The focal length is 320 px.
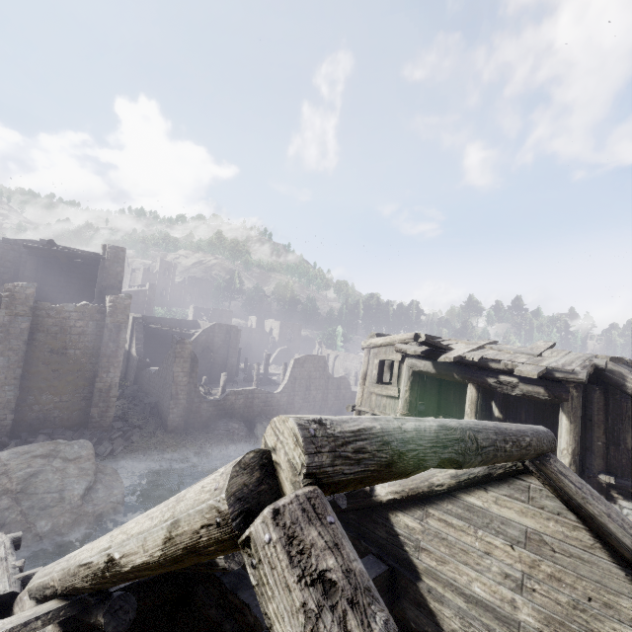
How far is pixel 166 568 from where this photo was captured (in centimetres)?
204

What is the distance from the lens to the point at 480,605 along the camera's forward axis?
4.69 m

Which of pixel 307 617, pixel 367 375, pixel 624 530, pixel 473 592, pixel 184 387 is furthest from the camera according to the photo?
pixel 184 387

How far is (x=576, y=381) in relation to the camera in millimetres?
7445

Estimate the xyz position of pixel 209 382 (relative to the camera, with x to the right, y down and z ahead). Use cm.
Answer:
(-1215, 763, 3616)

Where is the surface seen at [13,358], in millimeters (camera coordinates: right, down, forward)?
(-17390, 2468, 18156)

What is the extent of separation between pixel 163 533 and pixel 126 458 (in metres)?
22.8

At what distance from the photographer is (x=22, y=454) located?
13.5 meters

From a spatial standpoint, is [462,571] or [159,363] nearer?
[462,571]

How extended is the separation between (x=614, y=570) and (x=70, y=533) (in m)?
17.5

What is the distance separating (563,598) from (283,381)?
29217 millimetres

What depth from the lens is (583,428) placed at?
29.6ft

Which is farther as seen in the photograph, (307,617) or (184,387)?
(184,387)

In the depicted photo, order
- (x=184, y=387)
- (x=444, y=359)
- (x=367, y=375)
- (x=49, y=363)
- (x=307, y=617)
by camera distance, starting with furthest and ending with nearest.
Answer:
1. (x=184, y=387)
2. (x=49, y=363)
3. (x=367, y=375)
4. (x=444, y=359)
5. (x=307, y=617)

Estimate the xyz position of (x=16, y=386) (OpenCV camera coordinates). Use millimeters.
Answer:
(-17324, 4081, 18266)

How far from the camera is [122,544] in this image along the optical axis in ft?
7.43

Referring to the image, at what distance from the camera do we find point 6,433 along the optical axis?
59.3ft

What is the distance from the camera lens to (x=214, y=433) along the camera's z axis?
2602 cm

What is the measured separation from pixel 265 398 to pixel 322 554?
30229mm

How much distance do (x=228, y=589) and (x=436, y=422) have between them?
430 cm

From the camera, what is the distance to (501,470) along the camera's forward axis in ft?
15.7

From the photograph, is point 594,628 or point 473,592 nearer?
point 594,628

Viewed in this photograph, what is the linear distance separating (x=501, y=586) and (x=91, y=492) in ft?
55.8
